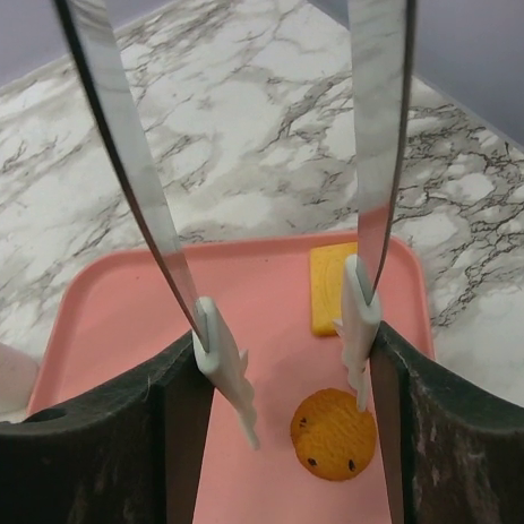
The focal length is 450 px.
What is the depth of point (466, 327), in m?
0.241
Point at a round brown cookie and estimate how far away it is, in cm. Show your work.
Location: (332, 436)
Edges: (301, 403), (365, 467)
Size in the image = √((365 − 301)² + (467 − 403)²) = 91 px
True size ≈ 4.4 cm
Distance = focal length × true size / size in the image = 450 × 4.4 / 91 = 21.8 cm
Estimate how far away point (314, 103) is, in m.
0.348
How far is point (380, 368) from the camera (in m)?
0.134
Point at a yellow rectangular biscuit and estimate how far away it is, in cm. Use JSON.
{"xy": [327, 259], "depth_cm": 26.3}
